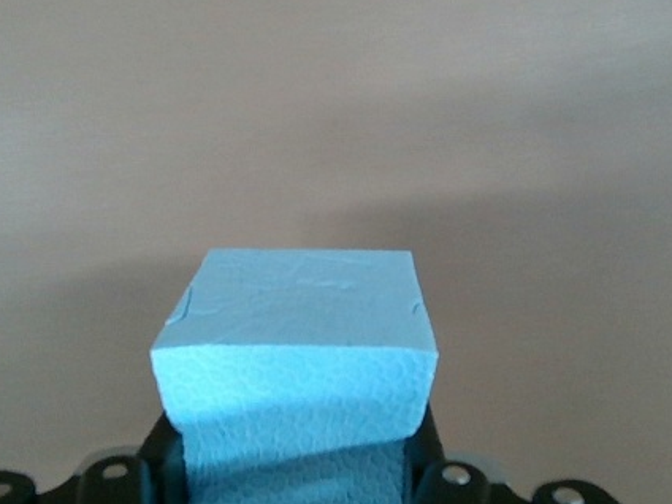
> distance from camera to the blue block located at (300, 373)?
The camera is 0.132 meters from the blue block located at (300, 373).
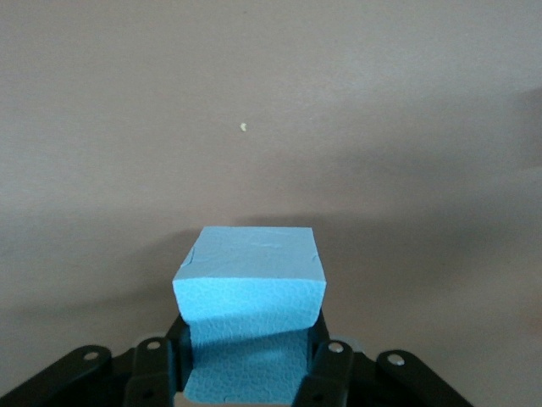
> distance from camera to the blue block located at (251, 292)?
The camera is 0.125 meters from the blue block located at (251, 292).
